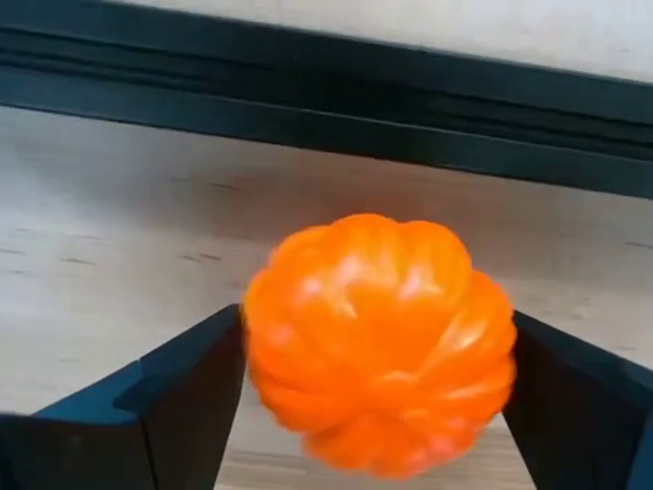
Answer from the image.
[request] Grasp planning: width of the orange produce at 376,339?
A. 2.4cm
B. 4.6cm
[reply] B. 4.6cm
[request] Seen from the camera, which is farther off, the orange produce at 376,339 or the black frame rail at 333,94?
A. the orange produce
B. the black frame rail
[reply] B. the black frame rail
